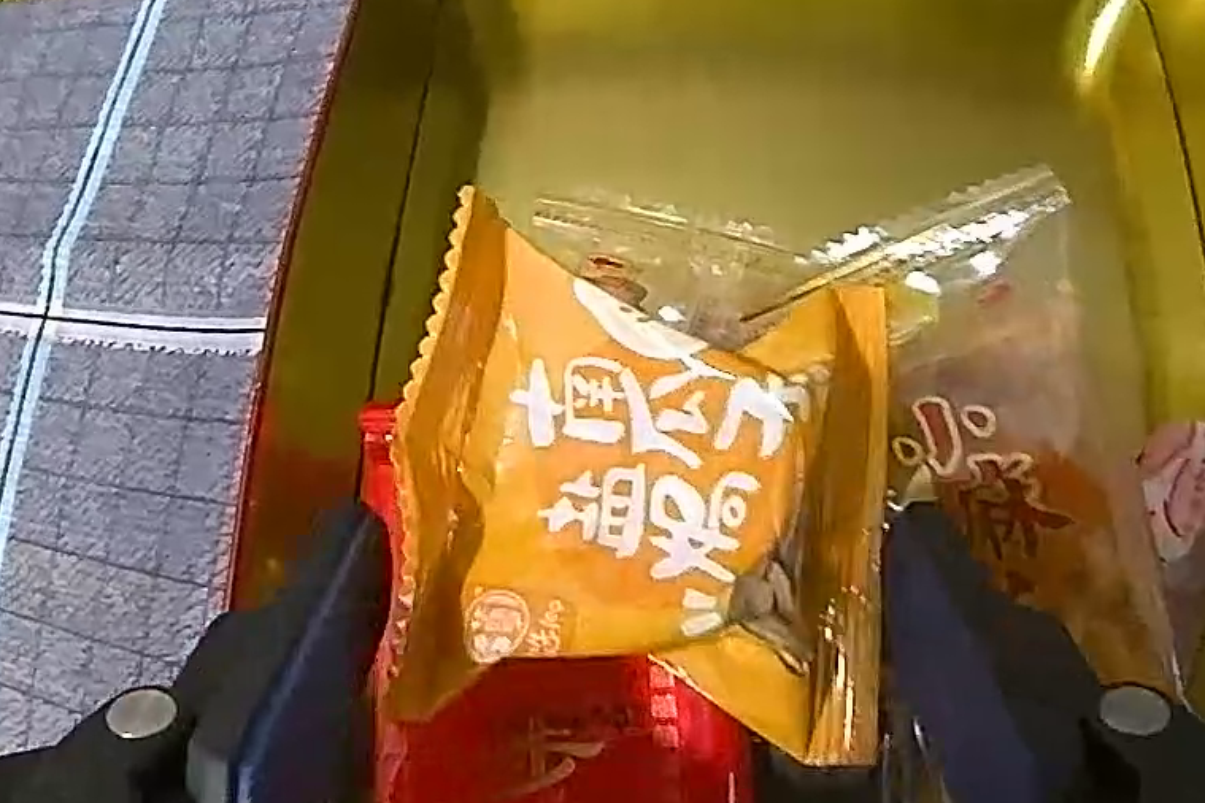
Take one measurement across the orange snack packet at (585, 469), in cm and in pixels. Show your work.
True size: about 6.1 cm
Opposite edges: (393, 449), (879, 500)
Apparent size = sqrt((879 - 393)^2 + (500 - 449)^2) = 489 px
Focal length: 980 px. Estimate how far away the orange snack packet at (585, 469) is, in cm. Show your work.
Distance from the camera = focal length * true size / apparent size = 980 * 6.1 / 489 = 12.2 cm
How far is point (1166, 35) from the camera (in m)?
0.20
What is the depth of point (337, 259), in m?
0.17
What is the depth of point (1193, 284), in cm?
18.7
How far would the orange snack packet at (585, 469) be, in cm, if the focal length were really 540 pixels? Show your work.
Distance from the camera = focal length * true size / apparent size = 540 * 6.1 / 489 = 6.7 cm
